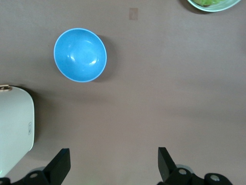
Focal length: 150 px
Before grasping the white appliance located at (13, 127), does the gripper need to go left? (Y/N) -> Y.
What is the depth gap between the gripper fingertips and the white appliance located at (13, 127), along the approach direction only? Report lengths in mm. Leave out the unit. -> 213
